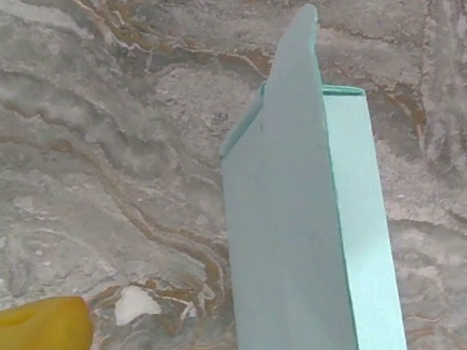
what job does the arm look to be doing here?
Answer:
Unclear, maybe handling the box
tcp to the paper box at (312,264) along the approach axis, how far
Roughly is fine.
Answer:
0.05 meters
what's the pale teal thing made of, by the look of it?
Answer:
Thin card or stiff paper
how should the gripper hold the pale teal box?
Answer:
Lightly, so it doesn't crush
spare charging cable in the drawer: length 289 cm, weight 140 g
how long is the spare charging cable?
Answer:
The spare charging cable is 289 cm long.
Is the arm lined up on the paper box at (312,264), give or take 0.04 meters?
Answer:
yes
